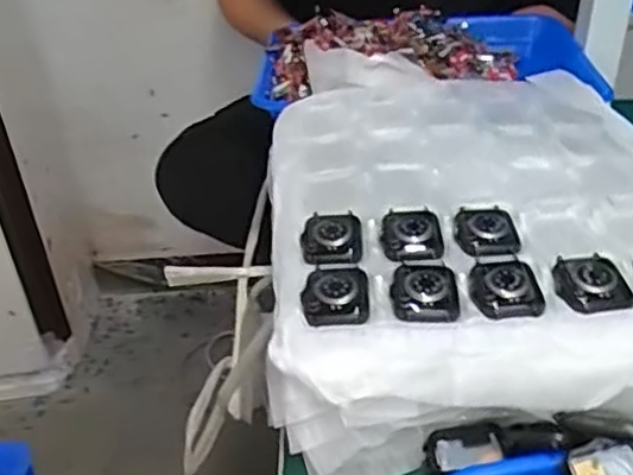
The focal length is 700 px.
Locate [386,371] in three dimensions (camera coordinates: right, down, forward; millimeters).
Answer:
(37, 71, 373)

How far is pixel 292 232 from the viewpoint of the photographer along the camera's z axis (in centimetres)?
45.1

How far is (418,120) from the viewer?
1.843 ft

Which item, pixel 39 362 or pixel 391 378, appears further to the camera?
pixel 39 362

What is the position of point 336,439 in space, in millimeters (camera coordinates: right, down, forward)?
(11, 111, 385)

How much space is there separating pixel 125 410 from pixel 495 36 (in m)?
1.09

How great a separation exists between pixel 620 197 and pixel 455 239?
123 millimetres

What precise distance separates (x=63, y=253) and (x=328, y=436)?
4.608 ft

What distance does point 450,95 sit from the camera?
0.59 m

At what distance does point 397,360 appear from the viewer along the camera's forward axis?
0.37 metres

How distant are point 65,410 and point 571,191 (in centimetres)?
127.9

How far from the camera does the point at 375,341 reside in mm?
383

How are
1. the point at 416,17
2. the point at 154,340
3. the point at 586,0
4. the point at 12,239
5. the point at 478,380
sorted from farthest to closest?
the point at 154,340
the point at 12,239
the point at 416,17
the point at 586,0
the point at 478,380

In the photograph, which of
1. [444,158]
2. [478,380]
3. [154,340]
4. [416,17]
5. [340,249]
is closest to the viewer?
[478,380]

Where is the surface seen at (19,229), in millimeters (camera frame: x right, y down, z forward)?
(-556, -14, 1335)

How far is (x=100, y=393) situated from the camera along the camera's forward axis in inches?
58.58

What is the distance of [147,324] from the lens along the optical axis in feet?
5.29

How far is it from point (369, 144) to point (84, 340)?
124.9cm

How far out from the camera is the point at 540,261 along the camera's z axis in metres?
0.42

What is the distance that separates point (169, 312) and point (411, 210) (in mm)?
1259

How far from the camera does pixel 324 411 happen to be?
38.6cm

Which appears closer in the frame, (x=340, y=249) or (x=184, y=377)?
(x=340, y=249)

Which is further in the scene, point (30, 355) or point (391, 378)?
point (30, 355)
